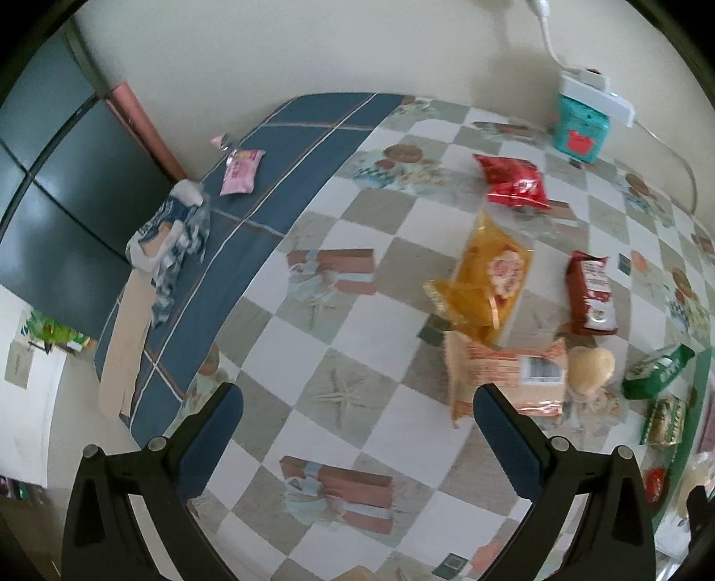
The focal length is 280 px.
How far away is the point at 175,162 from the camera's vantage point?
1016 millimetres

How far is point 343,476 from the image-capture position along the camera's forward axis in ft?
0.60

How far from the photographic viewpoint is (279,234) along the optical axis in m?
0.29

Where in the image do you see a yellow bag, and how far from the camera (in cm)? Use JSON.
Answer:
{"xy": [486, 281], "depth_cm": 17.6}

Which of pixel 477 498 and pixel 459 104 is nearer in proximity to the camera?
pixel 477 498

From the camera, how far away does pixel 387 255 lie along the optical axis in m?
0.25

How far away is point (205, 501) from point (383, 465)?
180mm

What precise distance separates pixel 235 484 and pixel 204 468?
0.17 meters

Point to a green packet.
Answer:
[657,371]

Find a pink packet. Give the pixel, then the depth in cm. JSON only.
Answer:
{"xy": [241, 170], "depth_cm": 32.9}

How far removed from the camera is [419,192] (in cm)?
27.8

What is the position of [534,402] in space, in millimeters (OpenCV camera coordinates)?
(116, 62, 143)

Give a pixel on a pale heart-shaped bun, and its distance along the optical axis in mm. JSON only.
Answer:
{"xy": [589, 363], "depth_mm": 146}

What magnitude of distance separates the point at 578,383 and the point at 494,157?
239mm

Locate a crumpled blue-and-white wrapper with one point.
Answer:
(172,236)

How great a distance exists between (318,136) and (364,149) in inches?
3.92

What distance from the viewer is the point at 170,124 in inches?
30.27

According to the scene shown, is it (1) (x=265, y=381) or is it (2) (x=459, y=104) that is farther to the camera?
(2) (x=459, y=104)

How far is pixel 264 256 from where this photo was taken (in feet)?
0.94

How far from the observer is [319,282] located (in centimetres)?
25.7

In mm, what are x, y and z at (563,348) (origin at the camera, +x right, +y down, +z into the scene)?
(153, 31, 159)

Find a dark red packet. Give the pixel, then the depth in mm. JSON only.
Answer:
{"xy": [592, 296], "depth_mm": 168}

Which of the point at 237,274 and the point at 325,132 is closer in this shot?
the point at 237,274
